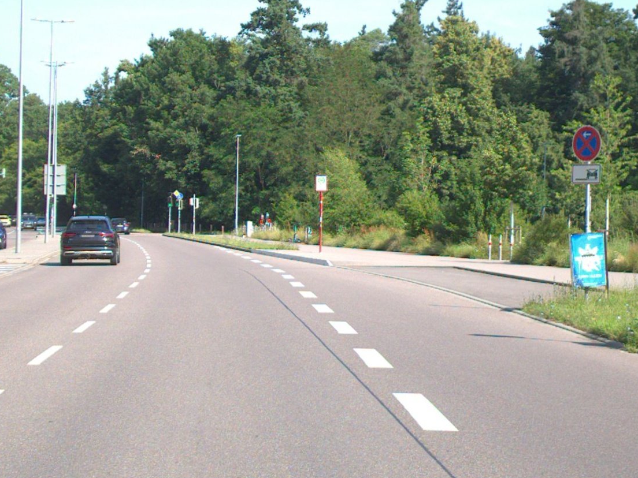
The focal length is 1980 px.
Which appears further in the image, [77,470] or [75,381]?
[75,381]

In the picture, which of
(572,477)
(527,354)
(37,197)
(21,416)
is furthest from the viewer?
(37,197)

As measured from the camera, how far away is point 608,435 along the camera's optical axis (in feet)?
46.9

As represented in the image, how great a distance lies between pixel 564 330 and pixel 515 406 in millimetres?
11399

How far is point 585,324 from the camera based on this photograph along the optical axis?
28839mm

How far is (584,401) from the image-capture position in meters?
17.1

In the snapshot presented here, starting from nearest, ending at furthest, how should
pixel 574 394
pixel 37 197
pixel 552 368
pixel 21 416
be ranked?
pixel 21 416 → pixel 574 394 → pixel 552 368 → pixel 37 197

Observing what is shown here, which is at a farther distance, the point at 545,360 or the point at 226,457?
the point at 545,360

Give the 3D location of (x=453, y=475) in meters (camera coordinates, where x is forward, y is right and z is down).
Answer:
(11.74, 0.80, 1.39)

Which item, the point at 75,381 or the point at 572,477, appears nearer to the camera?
the point at 572,477

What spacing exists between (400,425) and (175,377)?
14.9ft

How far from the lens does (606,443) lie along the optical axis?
1391 cm

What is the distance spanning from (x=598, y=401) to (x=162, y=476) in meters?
6.42

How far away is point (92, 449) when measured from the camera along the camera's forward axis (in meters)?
12.9

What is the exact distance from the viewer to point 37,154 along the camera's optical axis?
78291 mm

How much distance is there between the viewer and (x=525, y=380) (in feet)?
61.9

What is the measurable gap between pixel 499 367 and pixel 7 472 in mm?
9655

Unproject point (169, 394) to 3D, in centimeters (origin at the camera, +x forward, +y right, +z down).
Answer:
(1685, -127, 132)

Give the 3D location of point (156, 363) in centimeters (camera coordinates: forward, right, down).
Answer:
(2025, -166, 127)

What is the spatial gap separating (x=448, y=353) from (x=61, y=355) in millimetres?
4530

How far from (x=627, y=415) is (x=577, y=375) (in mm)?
3908

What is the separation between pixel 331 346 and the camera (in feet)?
76.7

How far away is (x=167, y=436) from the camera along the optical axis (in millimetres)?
13685
